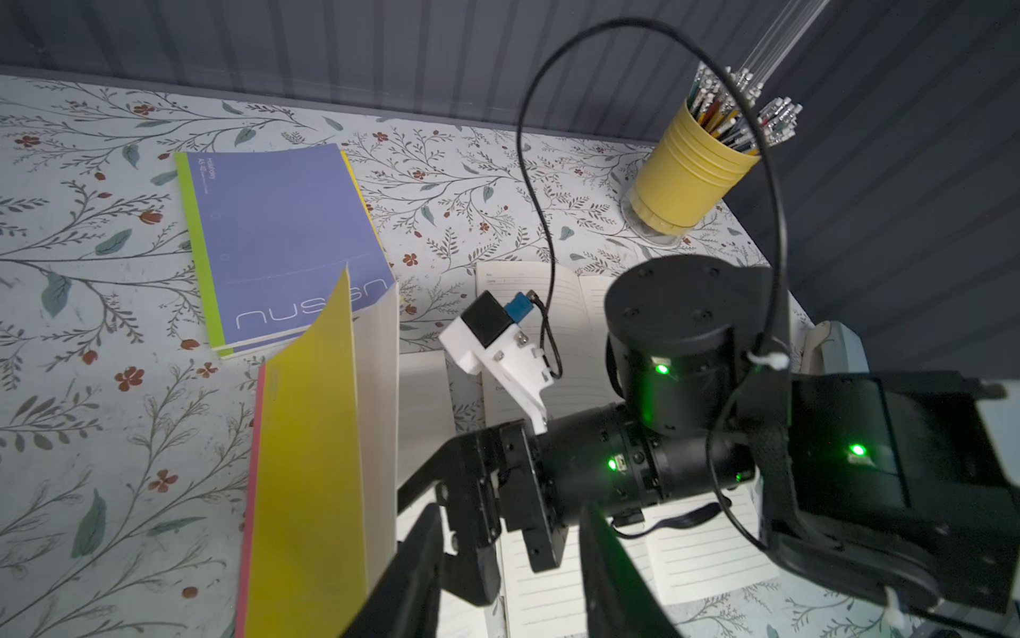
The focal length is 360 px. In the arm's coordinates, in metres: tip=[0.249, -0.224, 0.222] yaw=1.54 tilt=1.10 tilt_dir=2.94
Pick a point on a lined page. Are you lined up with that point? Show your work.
Lined page: at (706, 561)
Going straight down, the gripper lands at: (455, 545)
Error right in the picture ≈ 0.253 m
Error up in the picture ≈ 0.002 m
Picture right, in the arm's axes = (cos(yaw), sin(yaw)) = (cos(1.54), sin(1.54)) = (0.031, 1.000)
Picture up, in the arm's axes = (-sin(yaw), cos(yaw)) = (-1.000, 0.031)
Move = error right * picture right + error up * picture up = 0.253 * (0.031, 1.000) + 0.002 * (-1.000, 0.031) = (0.006, 0.253) m
Target = tip + move = (0.249, -0.224) + (0.006, 0.253) = (0.255, 0.029) m
Length of the move = sqrt(0.006^2 + 0.253^2) = 0.253 m
Lined up (within 0.02 m)? 0.253 >= 0.02, so no
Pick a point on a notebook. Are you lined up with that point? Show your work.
Notebook: at (274, 209)
Going straight down, the gripper lands at: (455, 545)
Error right in the picture ≈ -0.180 m
Error up in the picture ≈ 0.272 m
Picture right, in the arm's axes = (cos(yaw), sin(yaw)) = (cos(1.54), sin(1.54)) = (0.031, 1.000)
Picture up, in the arm's axes = (-sin(yaw), cos(yaw)) = (-1.000, 0.031)
Move = error right * picture right + error up * picture up = -0.180 * (0.031, 1.000) + 0.272 * (-1.000, 0.031) = (-0.278, -0.172) m
Target = tip + move = (0.249, -0.224) + (-0.278, -0.172) = (-0.029, -0.396) m
Length of the move = sqrt((-0.278)^2 + (-0.172)^2) = 0.327 m
Lined up (within 0.02 m)? 0.327 >= 0.02, so no
